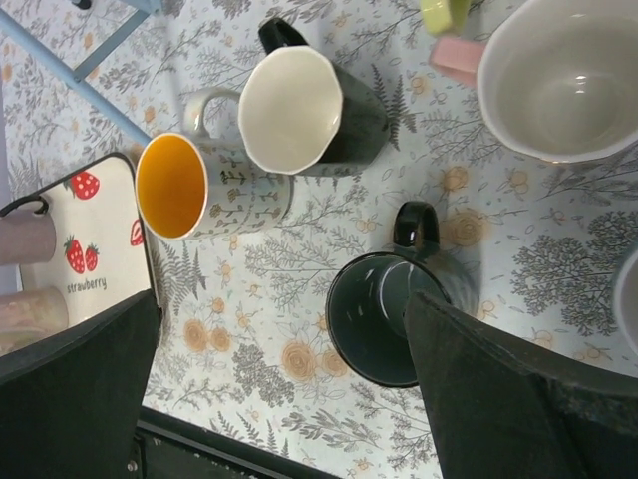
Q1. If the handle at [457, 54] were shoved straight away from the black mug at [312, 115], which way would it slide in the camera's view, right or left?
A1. Right

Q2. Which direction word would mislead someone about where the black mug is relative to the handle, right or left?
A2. Right

